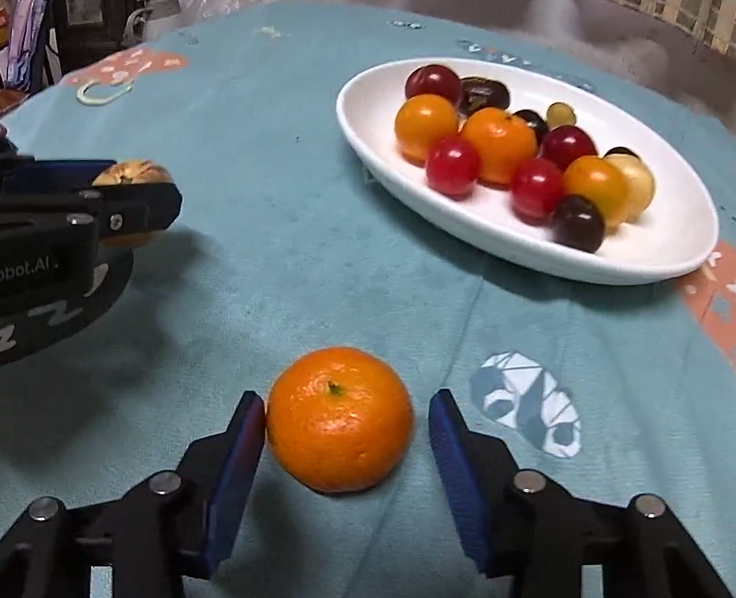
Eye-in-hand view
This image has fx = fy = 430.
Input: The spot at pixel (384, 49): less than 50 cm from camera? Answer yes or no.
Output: Yes.
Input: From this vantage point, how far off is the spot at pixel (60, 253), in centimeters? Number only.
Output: 7.4
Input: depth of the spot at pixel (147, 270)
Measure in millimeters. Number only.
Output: 177
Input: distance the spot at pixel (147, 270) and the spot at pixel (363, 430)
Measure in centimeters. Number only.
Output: 13.0
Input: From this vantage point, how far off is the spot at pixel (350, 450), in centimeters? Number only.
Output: 10.7
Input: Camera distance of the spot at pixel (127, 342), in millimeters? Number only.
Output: 151
